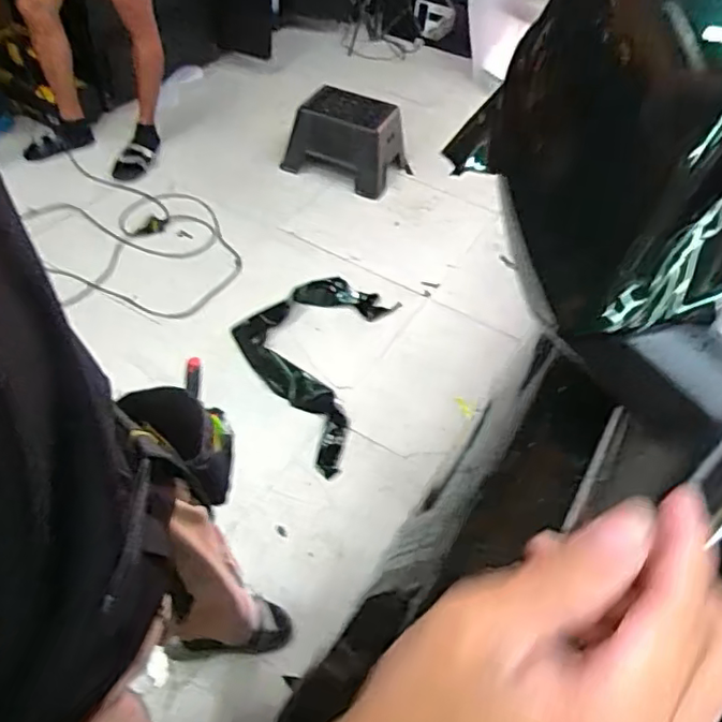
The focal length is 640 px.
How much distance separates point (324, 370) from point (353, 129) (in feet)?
3.427

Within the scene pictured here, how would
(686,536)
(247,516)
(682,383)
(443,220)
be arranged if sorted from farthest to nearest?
(443,220) > (247,516) > (682,383) > (686,536)

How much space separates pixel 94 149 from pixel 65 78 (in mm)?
247

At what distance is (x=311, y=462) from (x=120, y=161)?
1.430m

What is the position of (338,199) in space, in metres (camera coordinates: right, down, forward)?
(-0.085, -0.608, 2.426)

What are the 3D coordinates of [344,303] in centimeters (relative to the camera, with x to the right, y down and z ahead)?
(-5.1, -18.2, 202.9)

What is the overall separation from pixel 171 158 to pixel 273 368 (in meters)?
1.106

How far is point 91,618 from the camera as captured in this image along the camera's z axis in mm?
420

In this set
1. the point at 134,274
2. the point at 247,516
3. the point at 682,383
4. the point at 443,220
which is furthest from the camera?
the point at 443,220

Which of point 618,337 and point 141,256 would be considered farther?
point 141,256

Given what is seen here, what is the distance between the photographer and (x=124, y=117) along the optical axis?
254.4 cm

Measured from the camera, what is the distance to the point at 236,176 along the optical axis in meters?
2.443

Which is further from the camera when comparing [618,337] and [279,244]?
[279,244]

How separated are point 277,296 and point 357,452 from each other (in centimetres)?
61.4

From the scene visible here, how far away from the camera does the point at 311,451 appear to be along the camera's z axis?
1669 mm

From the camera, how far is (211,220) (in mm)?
2227

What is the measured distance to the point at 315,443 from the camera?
168.6 cm

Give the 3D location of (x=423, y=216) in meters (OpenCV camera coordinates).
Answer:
(0.233, -0.543, 2.428)

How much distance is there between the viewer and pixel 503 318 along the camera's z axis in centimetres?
203.0

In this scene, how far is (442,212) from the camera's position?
245.5cm

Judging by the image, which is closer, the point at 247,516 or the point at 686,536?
the point at 686,536

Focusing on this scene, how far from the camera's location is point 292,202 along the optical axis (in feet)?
7.708

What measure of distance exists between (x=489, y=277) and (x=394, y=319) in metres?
0.395
